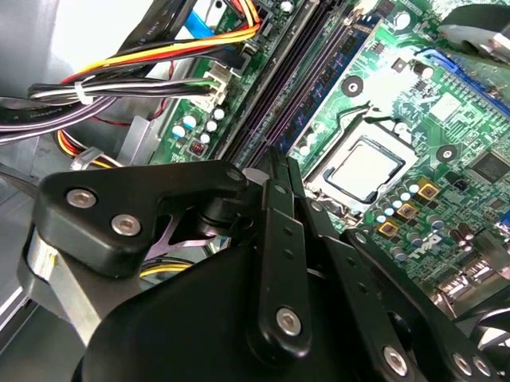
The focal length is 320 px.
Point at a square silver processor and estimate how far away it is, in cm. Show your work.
Position in the image: (369, 158)
Edge pixels: (333, 199), (392, 132)
Size in the image = √((392 − 333)² + (199 − 132)²) = 89 px
Actual size ≈ 5.5 cm
Depth = focal length × actual size / size in the image = 320 × 5.5 / 89 = 19.8 cm
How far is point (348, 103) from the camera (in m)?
0.183
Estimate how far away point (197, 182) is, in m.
0.103
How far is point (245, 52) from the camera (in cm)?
15.8
